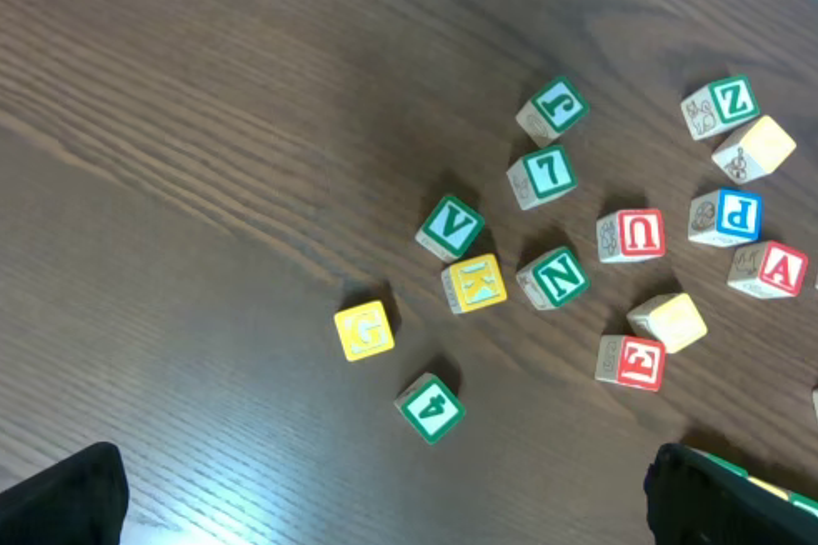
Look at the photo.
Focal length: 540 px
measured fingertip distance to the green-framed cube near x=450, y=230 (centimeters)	25.4
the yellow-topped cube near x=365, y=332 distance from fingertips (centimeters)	23.2
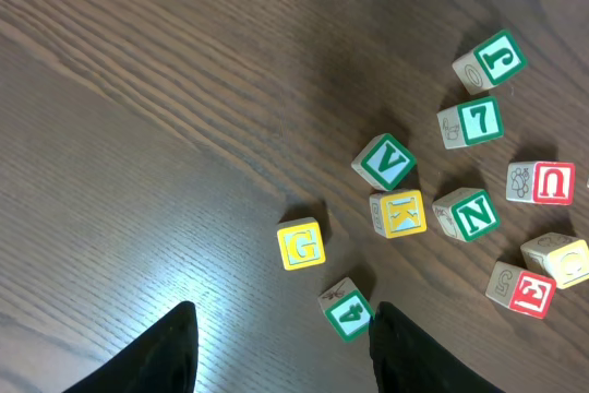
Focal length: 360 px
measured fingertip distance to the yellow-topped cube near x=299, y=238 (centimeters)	15.6
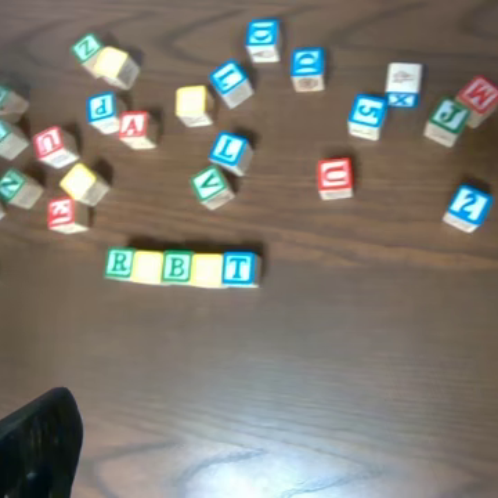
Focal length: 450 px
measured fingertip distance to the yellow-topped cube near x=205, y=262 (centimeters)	34.0
